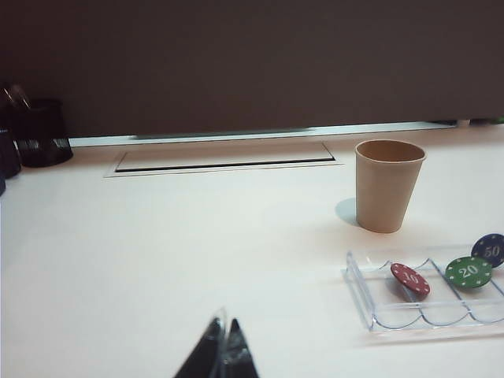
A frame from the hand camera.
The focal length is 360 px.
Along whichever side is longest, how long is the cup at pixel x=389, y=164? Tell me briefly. It's 108 millimeters long.
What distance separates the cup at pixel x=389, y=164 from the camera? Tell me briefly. 369 millimeters from the camera.
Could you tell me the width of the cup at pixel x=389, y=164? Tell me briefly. About 60 millimeters.
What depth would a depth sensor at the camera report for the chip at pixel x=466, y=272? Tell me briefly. The chip at pixel x=466, y=272 sits about 334 millimeters away.
